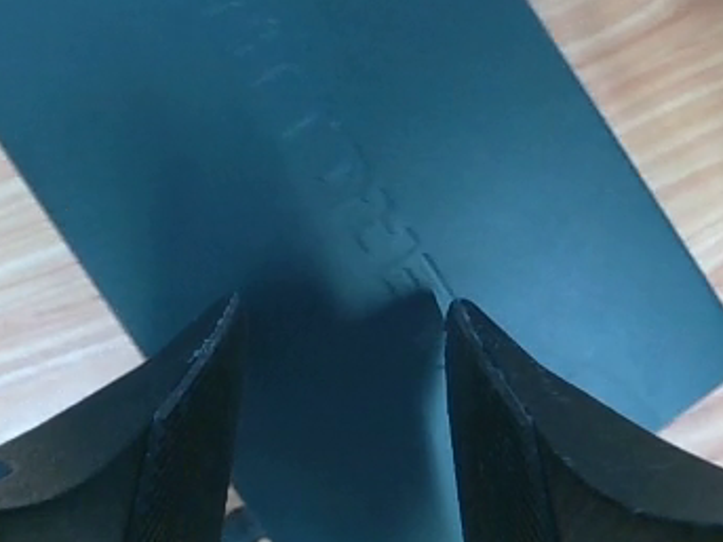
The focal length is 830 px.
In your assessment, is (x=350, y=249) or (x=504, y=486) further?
(x=350, y=249)

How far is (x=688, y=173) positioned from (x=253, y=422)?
11.3 cm

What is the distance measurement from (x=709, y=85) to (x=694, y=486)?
139 millimetres

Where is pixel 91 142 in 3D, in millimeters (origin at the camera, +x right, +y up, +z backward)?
(-49, 24, -149)

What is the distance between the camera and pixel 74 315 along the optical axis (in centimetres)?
17.4

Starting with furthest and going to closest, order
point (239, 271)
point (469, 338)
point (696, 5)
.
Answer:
1. point (696, 5)
2. point (239, 271)
3. point (469, 338)

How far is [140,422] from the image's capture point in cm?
9.3

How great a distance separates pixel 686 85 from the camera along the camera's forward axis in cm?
18.9

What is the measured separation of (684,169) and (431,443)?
0.290 ft

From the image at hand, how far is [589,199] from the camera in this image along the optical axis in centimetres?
16.1

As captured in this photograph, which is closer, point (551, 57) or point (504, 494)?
point (504, 494)

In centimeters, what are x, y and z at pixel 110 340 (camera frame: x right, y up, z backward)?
(-5.3, -1.5, -17.5)

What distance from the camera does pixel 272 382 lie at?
0.509 ft

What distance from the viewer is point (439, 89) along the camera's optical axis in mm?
156

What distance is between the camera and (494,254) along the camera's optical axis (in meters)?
0.159

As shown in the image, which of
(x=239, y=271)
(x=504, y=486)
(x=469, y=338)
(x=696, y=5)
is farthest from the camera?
(x=696, y=5)

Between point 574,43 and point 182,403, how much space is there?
13.0cm

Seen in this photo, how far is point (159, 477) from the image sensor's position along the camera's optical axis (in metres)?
0.086

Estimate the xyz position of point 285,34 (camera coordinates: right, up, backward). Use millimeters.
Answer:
(-14, 44, -152)

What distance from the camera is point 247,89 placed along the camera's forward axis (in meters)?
0.152

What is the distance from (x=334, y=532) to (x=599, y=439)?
0.080 meters

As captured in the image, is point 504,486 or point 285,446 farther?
point 285,446

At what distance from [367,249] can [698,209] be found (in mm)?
85
